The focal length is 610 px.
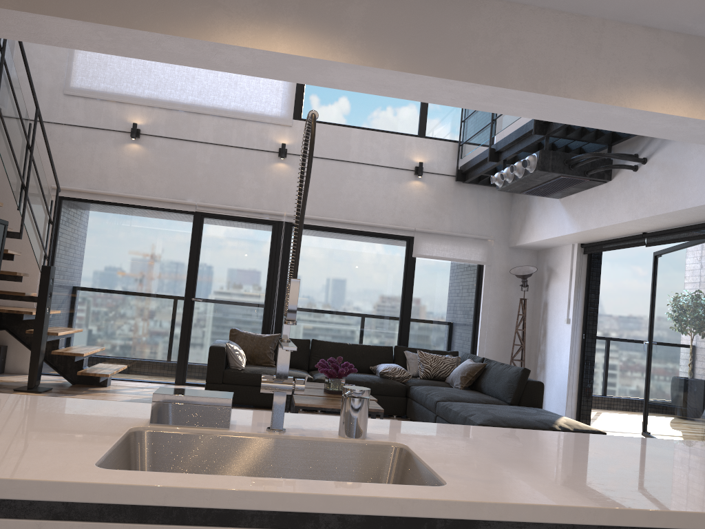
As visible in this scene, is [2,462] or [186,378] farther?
[186,378]

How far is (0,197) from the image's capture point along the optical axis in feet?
22.5

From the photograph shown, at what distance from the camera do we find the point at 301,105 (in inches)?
296

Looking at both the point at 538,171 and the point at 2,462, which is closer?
the point at 2,462

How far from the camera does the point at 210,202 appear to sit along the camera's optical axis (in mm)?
7238

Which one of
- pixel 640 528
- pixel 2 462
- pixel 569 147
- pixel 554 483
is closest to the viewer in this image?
pixel 2 462

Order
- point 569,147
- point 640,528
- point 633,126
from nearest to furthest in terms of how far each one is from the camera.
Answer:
point 640,528
point 633,126
point 569,147

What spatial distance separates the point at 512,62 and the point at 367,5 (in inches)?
30.4

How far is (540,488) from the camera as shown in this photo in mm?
1293

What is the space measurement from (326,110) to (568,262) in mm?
3436

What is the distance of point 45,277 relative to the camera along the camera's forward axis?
587cm

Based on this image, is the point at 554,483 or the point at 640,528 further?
the point at 554,483

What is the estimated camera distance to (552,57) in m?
3.09

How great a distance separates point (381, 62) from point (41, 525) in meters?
2.49

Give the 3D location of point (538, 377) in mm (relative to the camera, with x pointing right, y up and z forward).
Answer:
(2278, -1266, 7494)

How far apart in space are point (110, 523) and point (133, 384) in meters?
6.21

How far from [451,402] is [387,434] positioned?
11.8 ft

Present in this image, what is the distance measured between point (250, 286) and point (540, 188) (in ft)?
11.5

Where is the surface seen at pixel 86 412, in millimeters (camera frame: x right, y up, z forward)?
(-712, -370, 1633)

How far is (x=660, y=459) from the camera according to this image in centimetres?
175

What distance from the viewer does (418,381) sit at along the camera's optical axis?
21.1 ft

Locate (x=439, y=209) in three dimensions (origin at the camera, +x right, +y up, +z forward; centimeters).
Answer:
(110, 81, 768)

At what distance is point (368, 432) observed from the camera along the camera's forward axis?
5.67 feet
